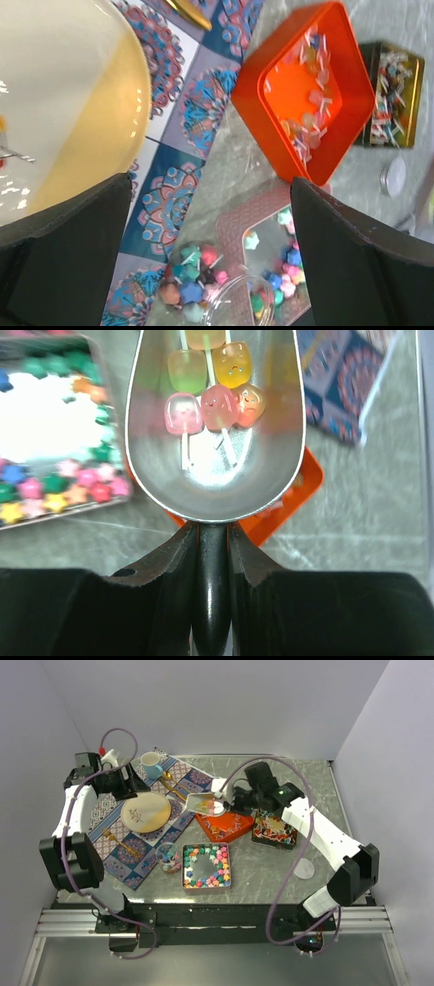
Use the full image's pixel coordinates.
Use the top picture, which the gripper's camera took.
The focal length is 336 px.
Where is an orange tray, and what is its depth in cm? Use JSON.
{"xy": [250, 98], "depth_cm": 37.1}
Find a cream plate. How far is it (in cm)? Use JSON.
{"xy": [37, 82], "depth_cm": 26.3}
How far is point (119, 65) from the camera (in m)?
0.301
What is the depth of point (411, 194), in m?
0.777
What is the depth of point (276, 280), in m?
0.473
